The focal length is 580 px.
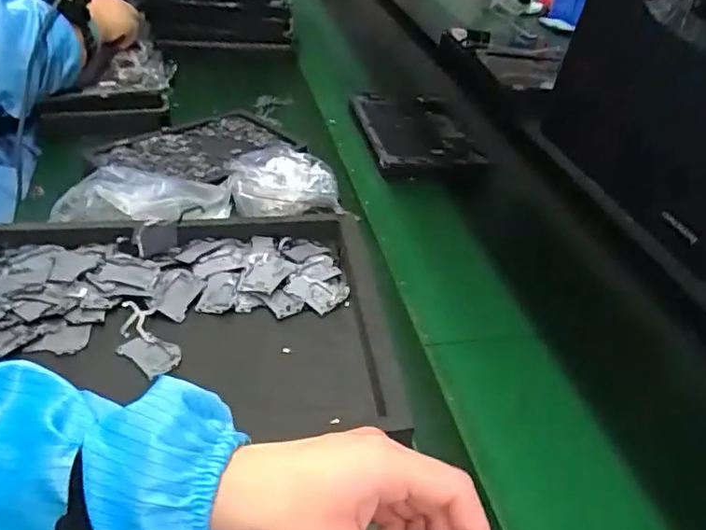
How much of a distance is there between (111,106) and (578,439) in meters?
0.709

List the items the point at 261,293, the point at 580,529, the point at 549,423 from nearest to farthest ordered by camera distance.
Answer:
1. the point at 580,529
2. the point at 549,423
3. the point at 261,293

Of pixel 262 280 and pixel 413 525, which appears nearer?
pixel 413 525

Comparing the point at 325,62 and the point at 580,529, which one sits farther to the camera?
the point at 325,62

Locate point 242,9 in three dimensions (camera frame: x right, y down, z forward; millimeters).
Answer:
(-191, -441, 1037)

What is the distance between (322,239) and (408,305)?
0.382 ft

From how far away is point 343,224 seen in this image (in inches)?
24.80

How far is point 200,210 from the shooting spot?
617 mm

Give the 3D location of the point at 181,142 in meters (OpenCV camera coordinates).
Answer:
(-0.227, -0.162, 0.790)

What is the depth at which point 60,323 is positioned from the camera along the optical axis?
497 mm

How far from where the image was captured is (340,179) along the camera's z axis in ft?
2.450

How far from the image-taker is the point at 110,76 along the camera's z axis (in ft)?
2.784

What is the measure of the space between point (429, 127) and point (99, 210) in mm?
526

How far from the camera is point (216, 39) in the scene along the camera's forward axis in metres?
1.085

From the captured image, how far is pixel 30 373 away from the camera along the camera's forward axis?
303 millimetres

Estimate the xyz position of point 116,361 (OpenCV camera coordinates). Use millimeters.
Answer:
(-193, 79, 478)

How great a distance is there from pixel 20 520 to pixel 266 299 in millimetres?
297

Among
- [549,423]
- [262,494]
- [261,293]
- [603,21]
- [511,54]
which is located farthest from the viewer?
[511,54]

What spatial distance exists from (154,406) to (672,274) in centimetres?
61.0

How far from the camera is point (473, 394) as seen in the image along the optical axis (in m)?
0.518

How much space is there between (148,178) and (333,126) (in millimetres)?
382

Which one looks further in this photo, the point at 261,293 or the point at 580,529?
the point at 261,293

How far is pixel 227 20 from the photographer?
1.040 m
